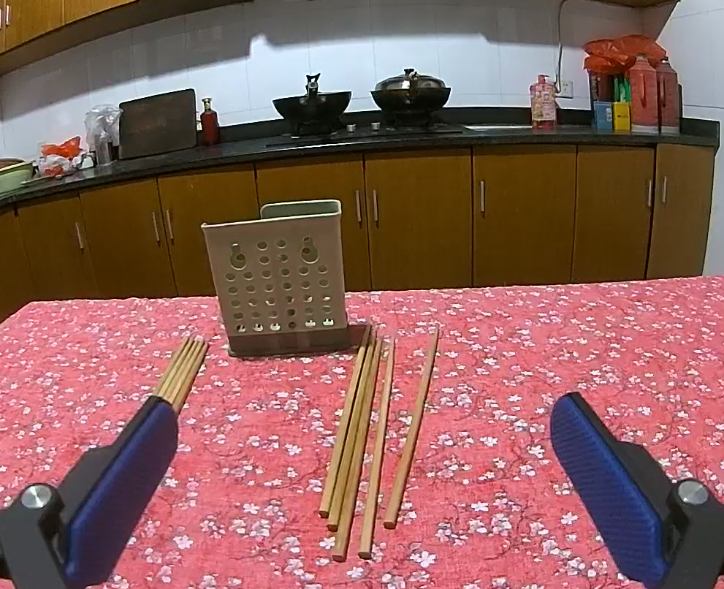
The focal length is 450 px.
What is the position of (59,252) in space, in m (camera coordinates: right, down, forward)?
(-1.285, -0.165, 1.590)

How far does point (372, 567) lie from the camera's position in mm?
224

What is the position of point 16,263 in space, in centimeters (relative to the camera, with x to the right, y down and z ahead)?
(-149.9, -11.6, 152.1)

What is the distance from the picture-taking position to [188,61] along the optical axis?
1842mm

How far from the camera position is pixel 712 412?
0.292 meters

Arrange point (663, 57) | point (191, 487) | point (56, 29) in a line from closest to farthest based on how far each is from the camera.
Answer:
point (191, 487), point (56, 29), point (663, 57)

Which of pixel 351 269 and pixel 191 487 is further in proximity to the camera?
pixel 351 269

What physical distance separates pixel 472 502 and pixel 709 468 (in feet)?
0.608

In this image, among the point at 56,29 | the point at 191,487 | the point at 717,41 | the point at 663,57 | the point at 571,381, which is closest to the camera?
the point at 191,487

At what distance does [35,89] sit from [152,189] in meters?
1.340

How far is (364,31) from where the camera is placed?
1.811 meters

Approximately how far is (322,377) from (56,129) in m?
2.424

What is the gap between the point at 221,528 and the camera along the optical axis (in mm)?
251

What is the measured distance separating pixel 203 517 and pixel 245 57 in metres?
2.070

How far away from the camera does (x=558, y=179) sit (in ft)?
4.977

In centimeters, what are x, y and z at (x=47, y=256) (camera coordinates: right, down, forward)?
(-136.1, -14.8, 159.5)

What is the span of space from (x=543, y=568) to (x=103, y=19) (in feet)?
7.493

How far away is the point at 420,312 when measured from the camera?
20.94 inches

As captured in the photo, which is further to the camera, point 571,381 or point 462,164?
point 462,164

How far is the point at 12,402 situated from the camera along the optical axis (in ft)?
1.199

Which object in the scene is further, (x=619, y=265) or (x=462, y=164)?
(x=619, y=265)

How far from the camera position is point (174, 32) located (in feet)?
5.847

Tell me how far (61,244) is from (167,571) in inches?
71.65
